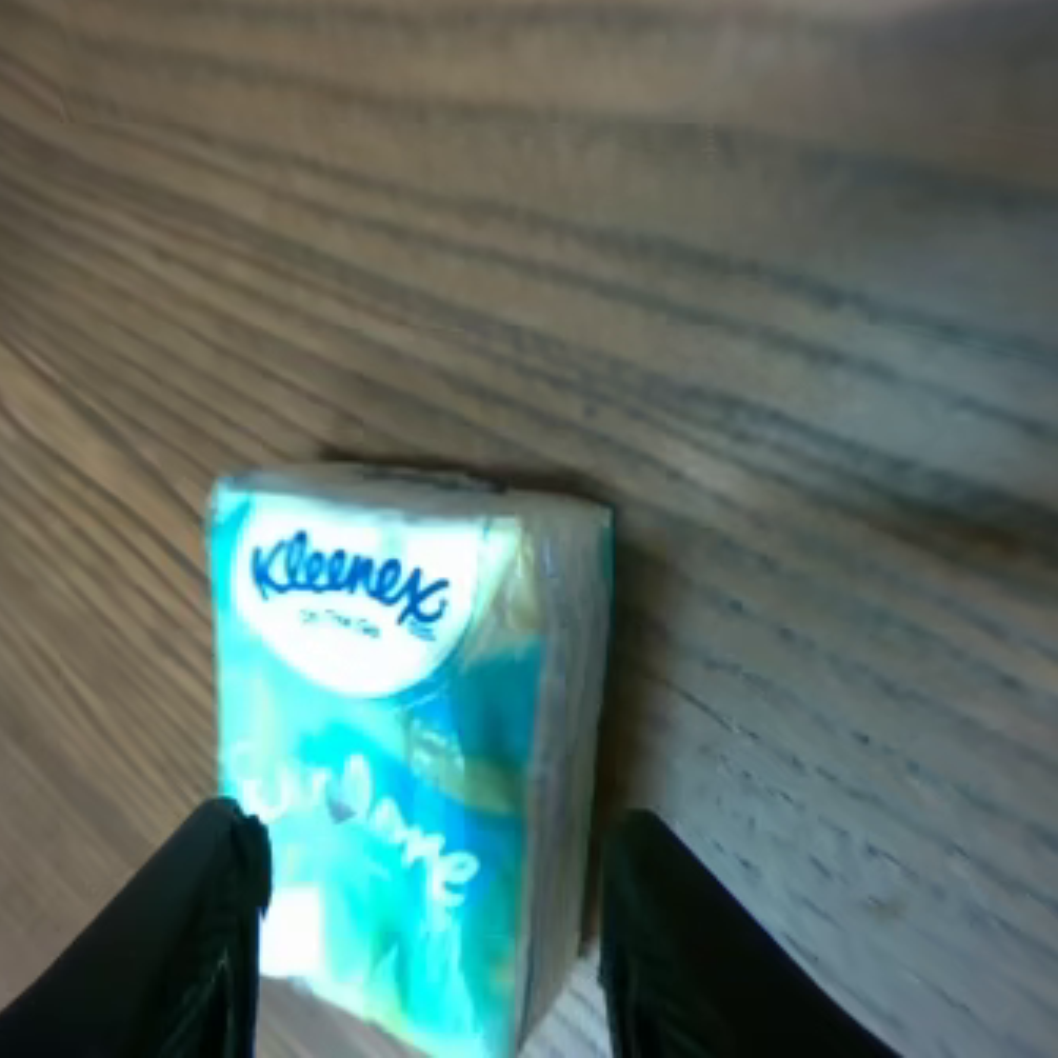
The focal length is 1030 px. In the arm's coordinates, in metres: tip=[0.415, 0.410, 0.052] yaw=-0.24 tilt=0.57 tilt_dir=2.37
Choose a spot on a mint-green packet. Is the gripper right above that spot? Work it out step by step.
Mint-green packet: at (412, 585)
Going straight down, the gripper lands at: (648, 685)
Offset right in the picture ≈ -0.021 m
Offset up in the picture ≈ 0.018 m
Picture right, in the arm's axes = (cos(yaw), sin(yaw)) = (cos(-0.24), sin(-0.24)) = (0.971, -0.238)
Picture up, in the arm's axes = (-sin(yaw), cos(yaw)) = (0.238, 0.971)
Move = offset right × picture right + offset up × picture up = -0.021 × (0.971, -0.238) + 0.018 × (0.238, 0.971) = (-0.016, 0.022) m
Target = tip + move = (0.415, 0.410) + (-0.016, 0.022) = (0.399, 0.432) m
Distance to move = √((-0.016)² + 0.022²) = 0.027 m
Lined up (within 0.02 m)? 0.027 ≥ 0.02, so no
